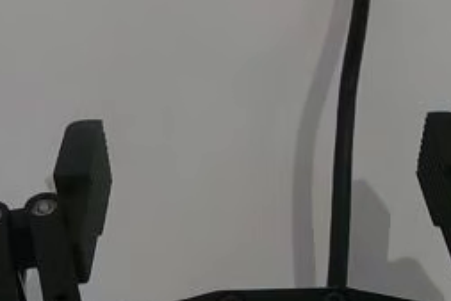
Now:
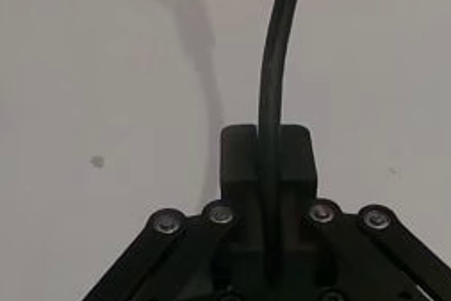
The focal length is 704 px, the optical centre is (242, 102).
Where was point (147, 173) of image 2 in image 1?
[119, 213]
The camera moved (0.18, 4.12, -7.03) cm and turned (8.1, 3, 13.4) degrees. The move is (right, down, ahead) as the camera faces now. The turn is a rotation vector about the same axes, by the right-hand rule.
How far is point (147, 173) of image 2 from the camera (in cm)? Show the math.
Match in image 1: (119, 213)
Lens distortion: small
Corrected for the turn = (119, 213) rotated by (-8.1, -3, -13.4) degrees = (118, 350)
Shift in y = 350 - 173 = 177 px
Pixels from centre = 350 - 102 = 248 px
Depth = (focal length · move down - pixels from centre · move ahead) / shift = (704 · 4.12 - 248 · (-7.03)) / 177 = (2900.48 - (-1743.44)) / 177 = 4643.92 / 177 = 26.2 cm
